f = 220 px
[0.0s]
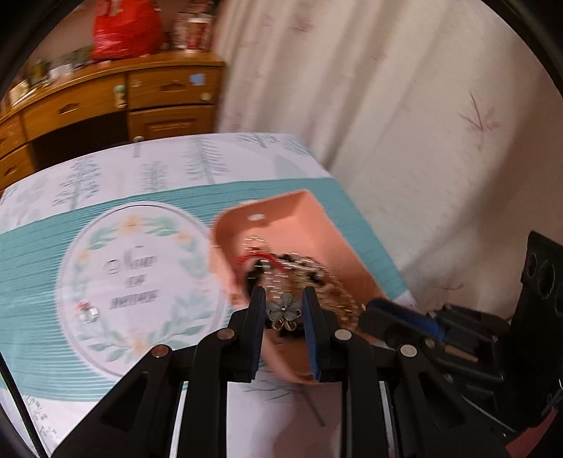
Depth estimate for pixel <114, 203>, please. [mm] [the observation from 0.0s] 214
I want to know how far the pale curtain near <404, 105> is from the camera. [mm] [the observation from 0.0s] 210
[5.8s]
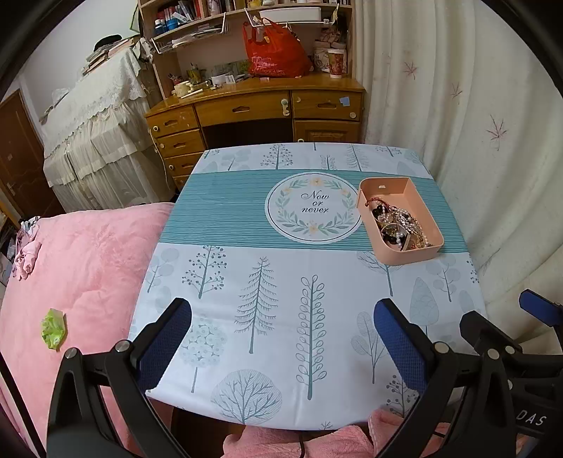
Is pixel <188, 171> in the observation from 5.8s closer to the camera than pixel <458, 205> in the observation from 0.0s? No
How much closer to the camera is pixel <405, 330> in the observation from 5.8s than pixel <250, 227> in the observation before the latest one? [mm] 173
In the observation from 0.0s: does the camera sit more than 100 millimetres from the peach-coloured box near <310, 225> Yes
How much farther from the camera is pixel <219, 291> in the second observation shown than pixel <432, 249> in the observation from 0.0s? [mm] 97
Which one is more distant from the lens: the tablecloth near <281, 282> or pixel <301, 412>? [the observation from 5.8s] tablecloth near <281, 282>
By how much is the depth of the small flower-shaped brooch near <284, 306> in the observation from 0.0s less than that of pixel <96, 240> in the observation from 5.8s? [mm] 488
